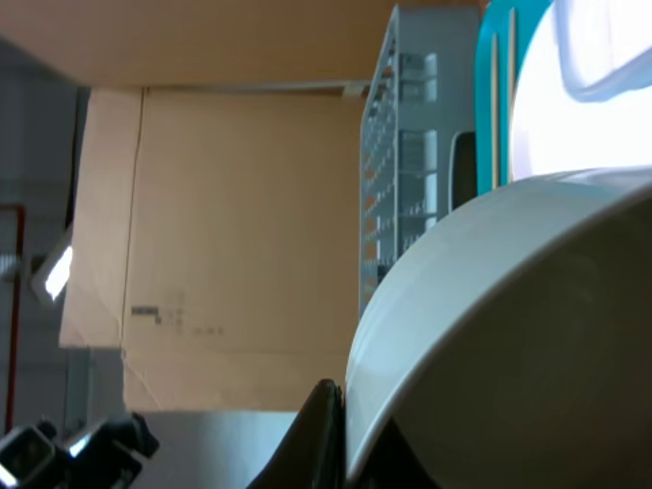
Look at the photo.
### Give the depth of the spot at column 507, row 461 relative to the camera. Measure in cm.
13.0 cm

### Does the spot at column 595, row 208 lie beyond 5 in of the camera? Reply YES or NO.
NO

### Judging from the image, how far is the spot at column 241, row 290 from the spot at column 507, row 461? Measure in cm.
100.3 cm

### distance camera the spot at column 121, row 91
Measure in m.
1.136 m

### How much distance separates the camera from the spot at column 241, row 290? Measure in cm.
109.7 cm

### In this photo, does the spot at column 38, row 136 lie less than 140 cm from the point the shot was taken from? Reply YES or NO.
NO

